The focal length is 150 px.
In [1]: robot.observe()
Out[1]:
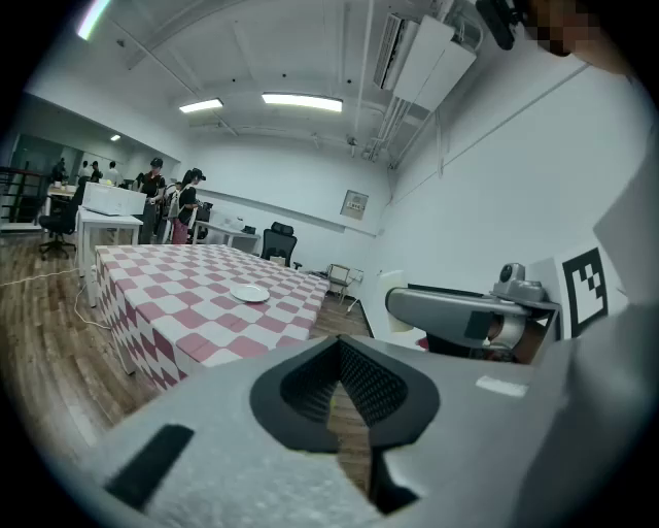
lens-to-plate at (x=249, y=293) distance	1.8 ft
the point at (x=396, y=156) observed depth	8.7 ft
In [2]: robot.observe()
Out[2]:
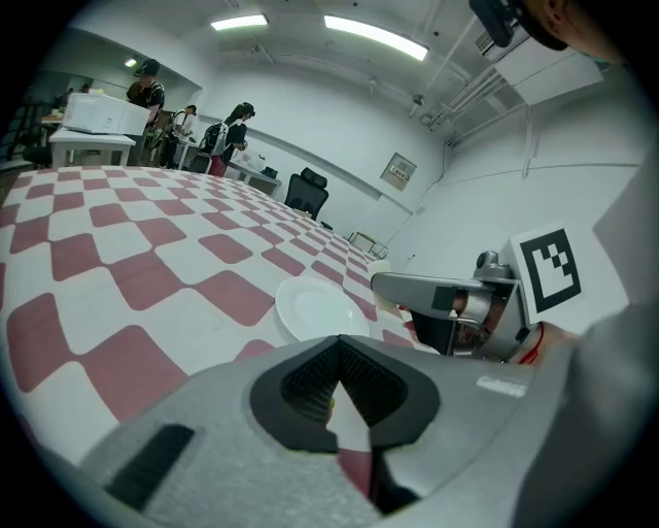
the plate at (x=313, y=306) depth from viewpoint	0.8 ft
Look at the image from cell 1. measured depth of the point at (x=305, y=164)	9.9 ft
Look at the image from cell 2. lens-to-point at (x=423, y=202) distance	7.9 ft
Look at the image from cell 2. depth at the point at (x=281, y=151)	8.3 ft
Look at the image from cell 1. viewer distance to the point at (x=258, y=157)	9.9 ft
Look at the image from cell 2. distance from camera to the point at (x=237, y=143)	5.1 ft
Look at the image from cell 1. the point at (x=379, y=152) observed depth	8.9 ft
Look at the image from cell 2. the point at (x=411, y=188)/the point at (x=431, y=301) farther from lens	The point at (x=411, y=188)
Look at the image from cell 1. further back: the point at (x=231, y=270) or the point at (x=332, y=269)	The point at (x=332, y=269)
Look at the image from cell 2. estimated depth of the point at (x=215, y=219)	1.0 ft
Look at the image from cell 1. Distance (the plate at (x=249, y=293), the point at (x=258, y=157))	12.6 ft
